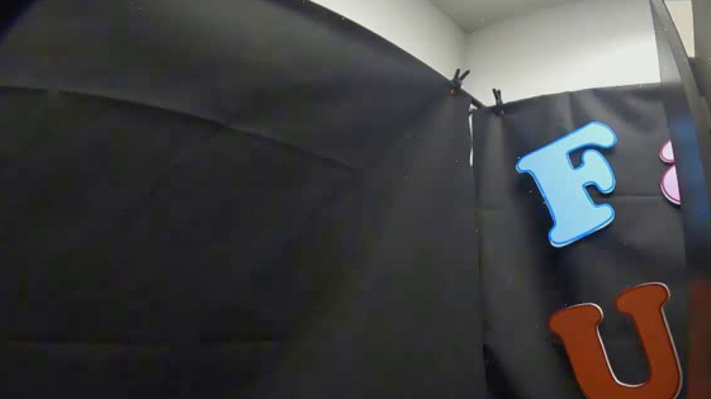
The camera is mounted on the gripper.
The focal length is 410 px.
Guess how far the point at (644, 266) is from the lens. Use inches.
30.2 in.
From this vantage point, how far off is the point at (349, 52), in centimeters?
91.7 cm.
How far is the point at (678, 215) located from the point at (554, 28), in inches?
62.0 in.
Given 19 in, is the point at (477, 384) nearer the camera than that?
Nope.
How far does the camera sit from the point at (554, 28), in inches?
72.9 in.
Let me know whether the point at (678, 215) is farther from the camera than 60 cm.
Yep.
